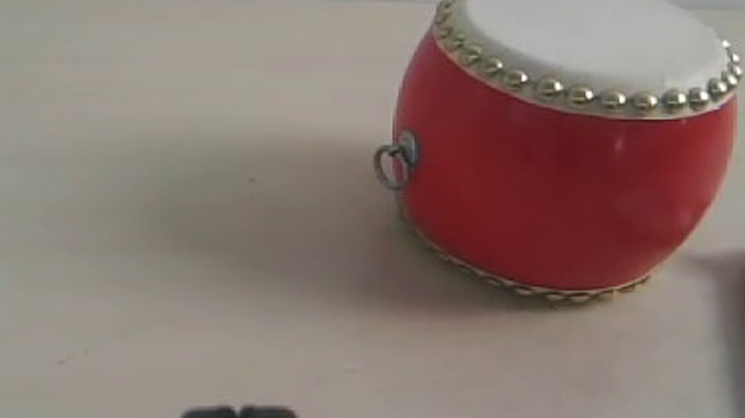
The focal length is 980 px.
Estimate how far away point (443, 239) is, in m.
0.422
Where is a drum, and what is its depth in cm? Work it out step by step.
Position in the image: (556, 158)
Edge pixels: (404, 76), (715, 193)
Apparent size = sqrt((715 - 404)^2 + (193 - 76)^2) = 332 px
True size: about 13.3 cm
Distance from the camera = focal length * true size / apparent size = 980 * 13.3 / 332 = 39.3 cm
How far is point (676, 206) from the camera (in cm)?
38.8
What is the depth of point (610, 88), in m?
0.363
